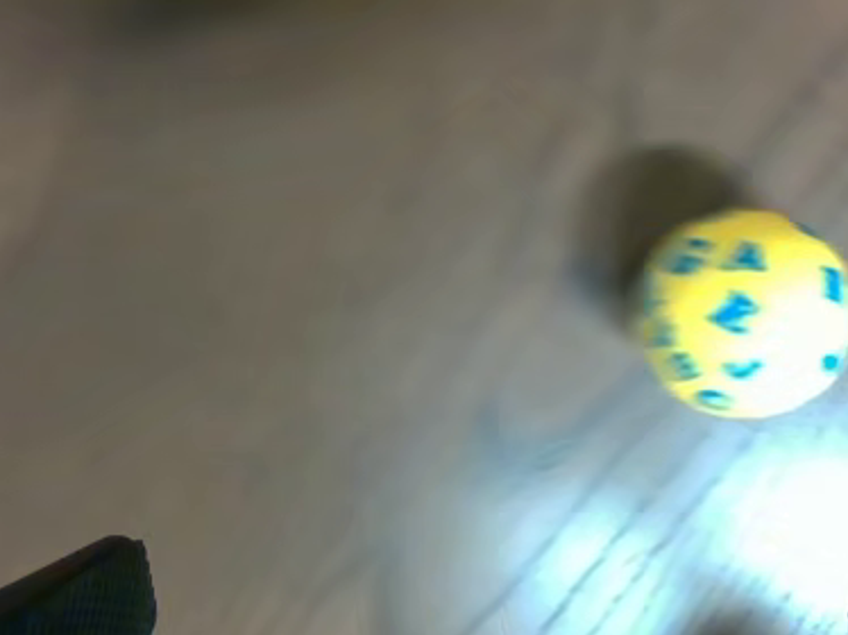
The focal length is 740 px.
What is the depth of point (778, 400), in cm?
21.5
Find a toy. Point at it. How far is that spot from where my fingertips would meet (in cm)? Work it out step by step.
Where the fingertips would meet: pixel (490, 607), depth ≈ 9.5 cm
Toy: pixel (749, 309), depth ≈ 20.7 cm
Ahead = object depth - fingertip depth = 20.7 - 9.5 = 11.2 cm
Right of the fingertips ≈ 7.2 cm
Down from the fingertips ≈ -4.3 cm
Total distance = √(ahead² + right² + down²) = √(11.2² + 7.2² + (-4.3)²) = 14.0 cm
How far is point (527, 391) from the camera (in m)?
0.276
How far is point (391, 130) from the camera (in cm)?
25.9
